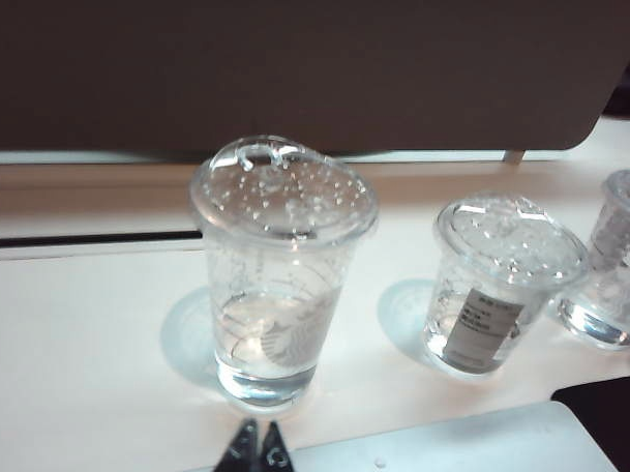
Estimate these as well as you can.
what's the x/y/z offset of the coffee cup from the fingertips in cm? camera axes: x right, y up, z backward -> [-0.3, 2.7, -12.5]
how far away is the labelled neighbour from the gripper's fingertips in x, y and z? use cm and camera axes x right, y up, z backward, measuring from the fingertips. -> [12.3, 1.7, -18.2]
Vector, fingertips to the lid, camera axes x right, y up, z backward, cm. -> [-0.2, 6.6, -13.6]
